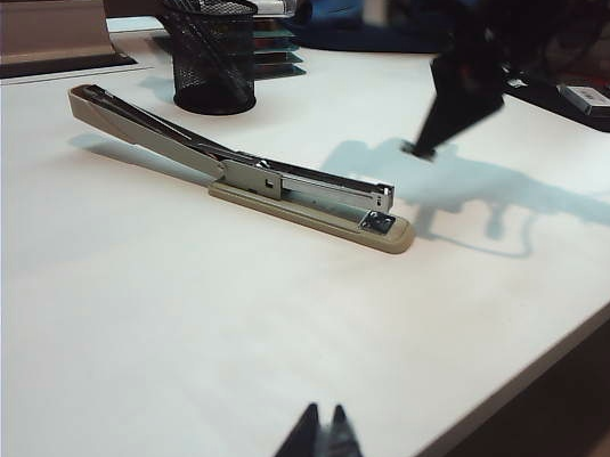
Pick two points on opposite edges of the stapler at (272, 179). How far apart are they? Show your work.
True span ≈ 28.9 cm
Endpoints: (71, 112), (412, 227)
Span in pixels = √((412 − 71)² + (227 − 112)²) = 360 px
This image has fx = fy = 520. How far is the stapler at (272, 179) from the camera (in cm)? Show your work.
Distance from the camera = focal length × true span / span in pixels = 520 × 28.9 / 360 = 41.7 cm
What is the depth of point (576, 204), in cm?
45.7
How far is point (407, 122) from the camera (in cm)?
56.7
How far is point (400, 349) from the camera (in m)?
0.292
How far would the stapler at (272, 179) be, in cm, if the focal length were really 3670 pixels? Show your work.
Distance from the camera = focal length × true span / span in pixels = 3670 × 28.9 / 360 = 294.6 cm
